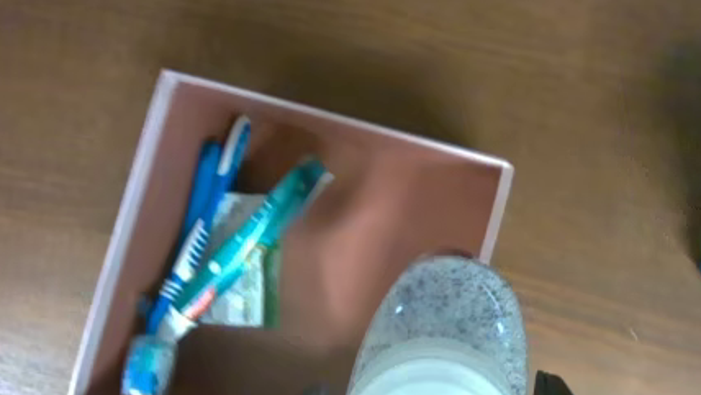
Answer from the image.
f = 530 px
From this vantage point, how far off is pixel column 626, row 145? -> 33.8 centimeters.
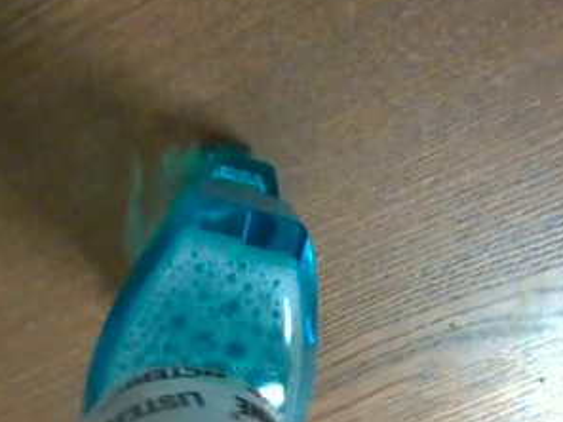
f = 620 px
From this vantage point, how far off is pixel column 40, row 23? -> 21.3 centimeters.
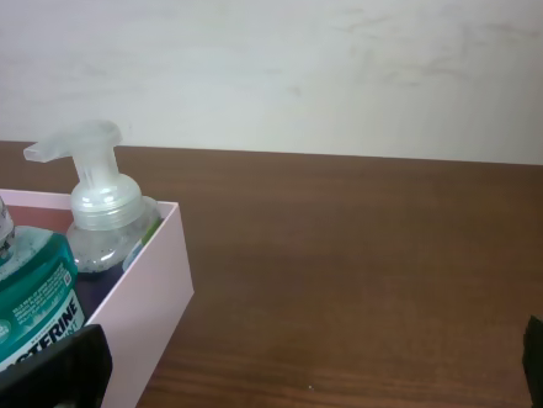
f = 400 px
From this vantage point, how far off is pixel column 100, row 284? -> 24.8 centimeters.
